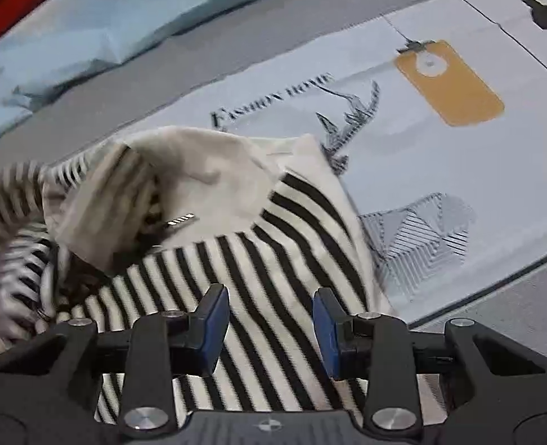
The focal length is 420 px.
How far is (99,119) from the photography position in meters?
0.485

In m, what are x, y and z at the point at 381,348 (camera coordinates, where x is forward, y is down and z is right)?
(0.082, 0.026, 0.022)

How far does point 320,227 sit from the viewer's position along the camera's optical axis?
26.3 cm

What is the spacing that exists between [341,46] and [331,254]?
249mm

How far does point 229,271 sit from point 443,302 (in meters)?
0.136

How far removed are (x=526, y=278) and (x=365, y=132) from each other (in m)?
0.170

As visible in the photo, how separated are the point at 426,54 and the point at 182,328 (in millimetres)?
355

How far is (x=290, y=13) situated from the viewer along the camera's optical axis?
468 mm

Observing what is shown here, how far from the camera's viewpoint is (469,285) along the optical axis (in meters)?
0.234

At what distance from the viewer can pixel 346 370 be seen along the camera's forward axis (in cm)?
9.2

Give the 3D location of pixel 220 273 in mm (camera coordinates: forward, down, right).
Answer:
(270, 33, -34)

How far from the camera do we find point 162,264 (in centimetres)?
28.3

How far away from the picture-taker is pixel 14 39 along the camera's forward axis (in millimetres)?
549

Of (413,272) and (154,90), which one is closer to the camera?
(413,272)

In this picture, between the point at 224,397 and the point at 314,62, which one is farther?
the point at 314,62

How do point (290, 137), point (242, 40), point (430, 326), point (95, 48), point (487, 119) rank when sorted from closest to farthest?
point (430, 326) < point (487, 119) < point (290, 137) < point (242, 40) < point (95, 48)

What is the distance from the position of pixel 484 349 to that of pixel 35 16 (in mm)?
716

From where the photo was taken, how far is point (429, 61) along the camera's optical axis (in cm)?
34.7

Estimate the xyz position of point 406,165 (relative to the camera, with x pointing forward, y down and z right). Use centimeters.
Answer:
(29.8, -4.1, 9.8)

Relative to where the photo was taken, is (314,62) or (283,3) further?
(283,3)

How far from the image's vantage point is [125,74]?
20.68 inches

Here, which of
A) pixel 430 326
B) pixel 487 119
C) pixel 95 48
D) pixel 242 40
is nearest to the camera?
pixel 430 326

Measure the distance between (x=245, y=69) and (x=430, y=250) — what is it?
0.933ft
